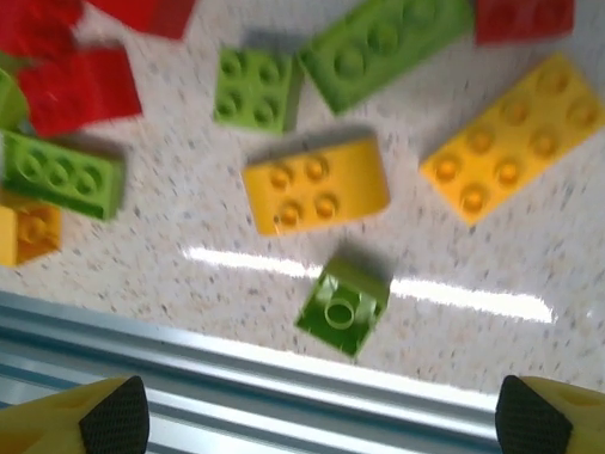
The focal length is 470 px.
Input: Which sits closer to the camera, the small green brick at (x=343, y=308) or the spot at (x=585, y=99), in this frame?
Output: spot at (x=585, y=99)
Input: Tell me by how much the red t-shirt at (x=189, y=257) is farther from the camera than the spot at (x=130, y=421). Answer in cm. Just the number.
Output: Not in frame.
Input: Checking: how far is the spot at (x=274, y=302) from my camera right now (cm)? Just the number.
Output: 23.7
